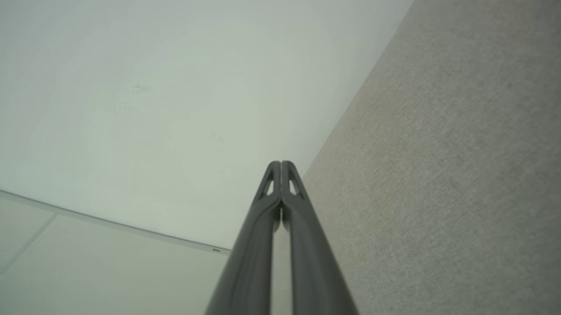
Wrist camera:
<question>Does the surface at (446, 166) appear closer to the camera than the surface at (515, 161) in this picture?</question>
<answer>no</answer>
<question>Give the depth of the surface at (354, 153) relative to the camera. In mm, please. Tell me briefly.</question>
<answer>About 322 millimetres from the camera.</answer>
<question>Estimate the distance from the camera to the surface at (463, 254). In mm, please. Tell me briefly.</question>
<answer>Depth: 142 millimetres.</answer>
